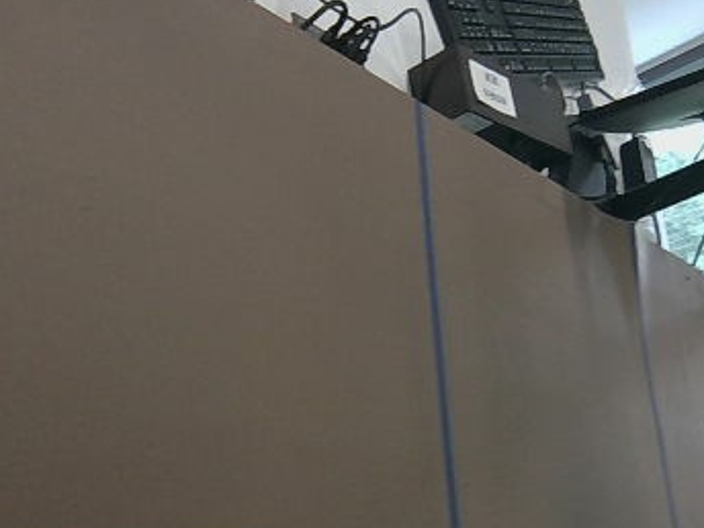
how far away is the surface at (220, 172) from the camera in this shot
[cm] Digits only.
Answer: 63.1
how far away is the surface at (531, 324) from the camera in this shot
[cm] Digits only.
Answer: 87.7
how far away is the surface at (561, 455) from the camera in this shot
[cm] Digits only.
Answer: 84.6
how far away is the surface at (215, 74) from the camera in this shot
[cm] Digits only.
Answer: 65.9
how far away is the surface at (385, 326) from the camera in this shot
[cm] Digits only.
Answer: 71.0
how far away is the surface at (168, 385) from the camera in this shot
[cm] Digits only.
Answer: 54.3
